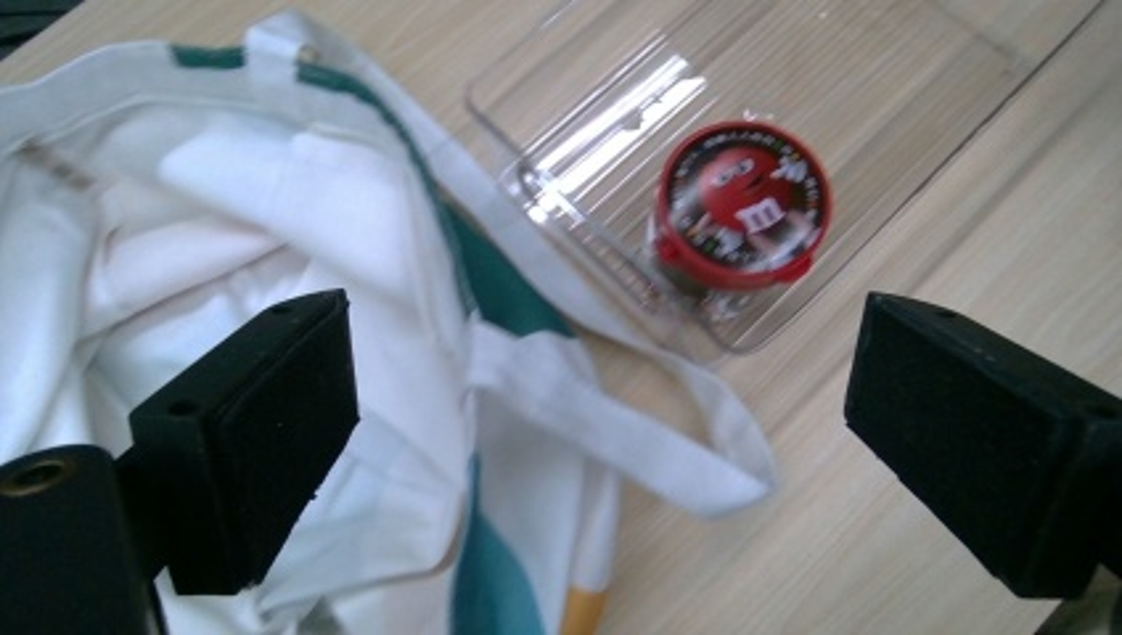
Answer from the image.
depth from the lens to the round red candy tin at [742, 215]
It's 210 mm away.
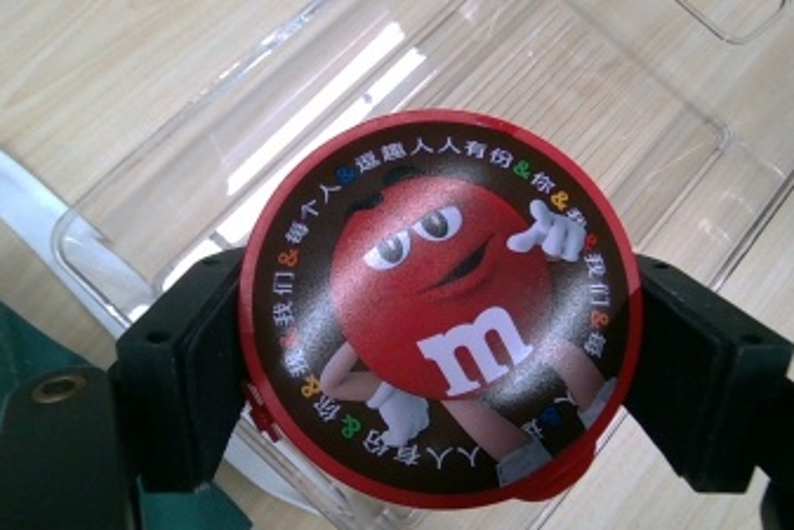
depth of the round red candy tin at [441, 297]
It's 71 mm away.
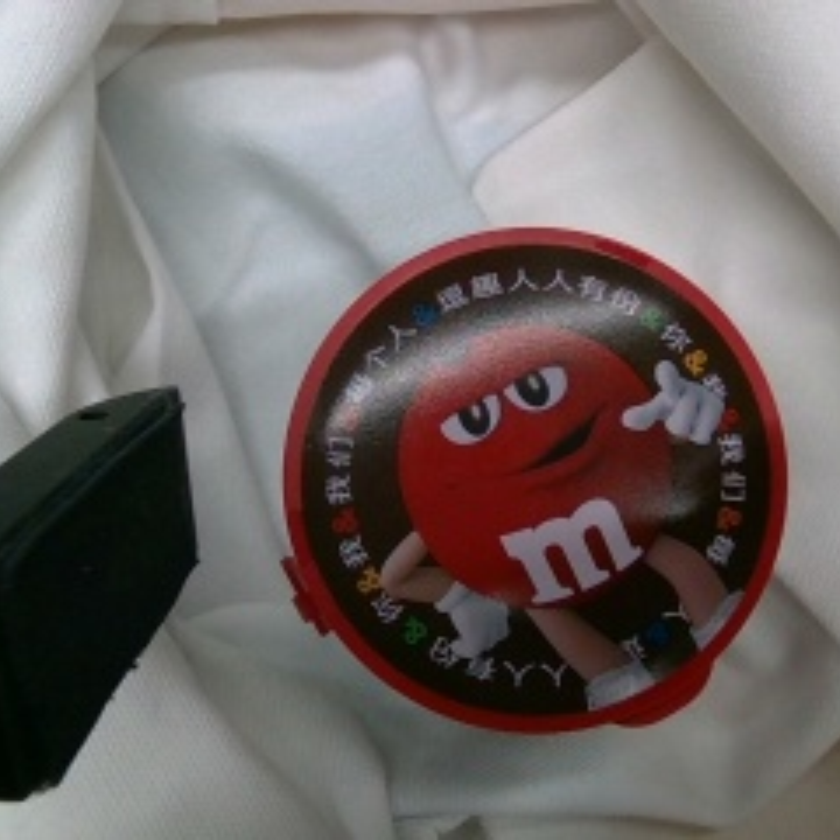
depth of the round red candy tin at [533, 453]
It's 94 mm away.
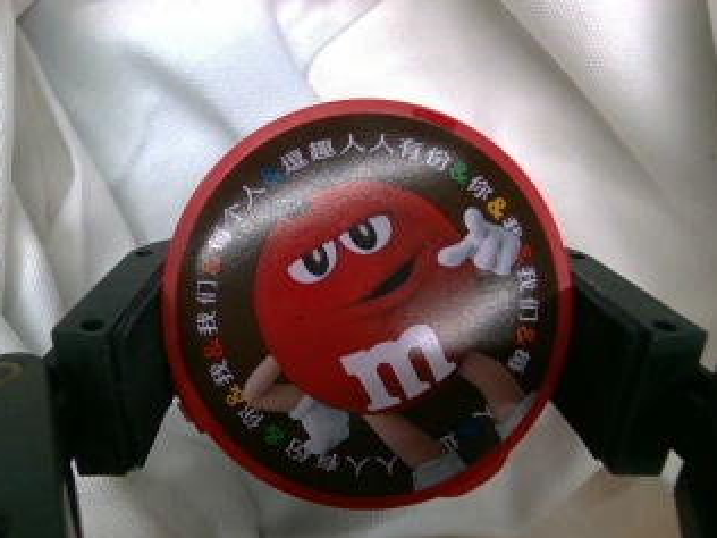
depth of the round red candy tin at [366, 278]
It's 66 mm away.
